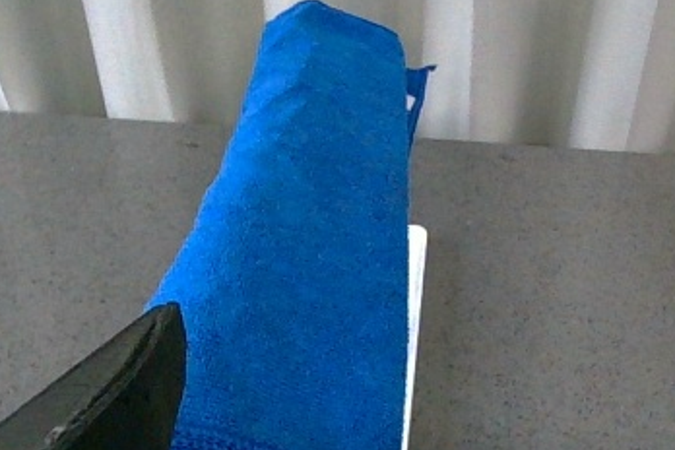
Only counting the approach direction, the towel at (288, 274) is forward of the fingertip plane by 15.5 cm.
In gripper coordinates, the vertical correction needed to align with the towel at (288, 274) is 10.8 cm down.
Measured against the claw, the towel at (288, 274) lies left.
